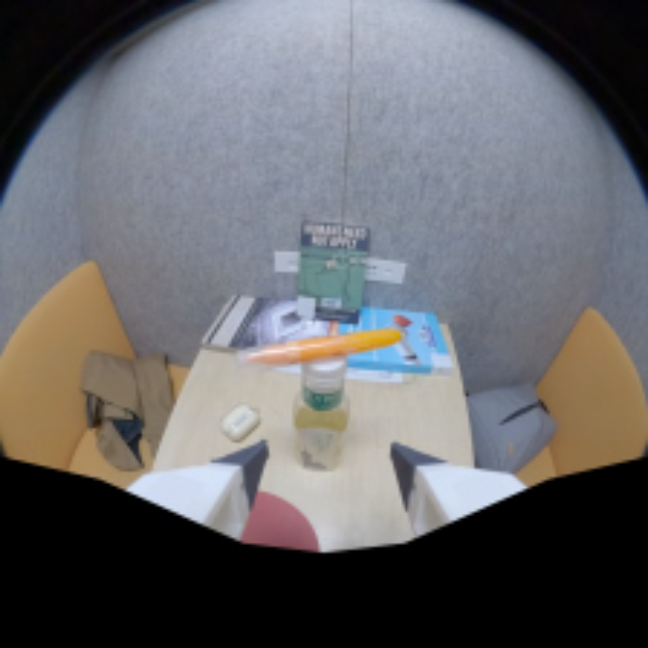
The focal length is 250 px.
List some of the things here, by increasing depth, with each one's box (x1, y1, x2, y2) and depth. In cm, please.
1. orange marker pen: [237, 330, 402, 367], 20.7 cm
2. clear plastic bottle: [292, 359, 350, 472], 23.0 cm
3. red round mat: [240, 492, 318, 553], 24.6 cm
4. grey bag: [469, 385, 555, 472], 47.5 cm
5. blue book: [338, 307, 454, 373], 49.5 cm
6. green book: [298, 223, 370, 324], 50.9 cm

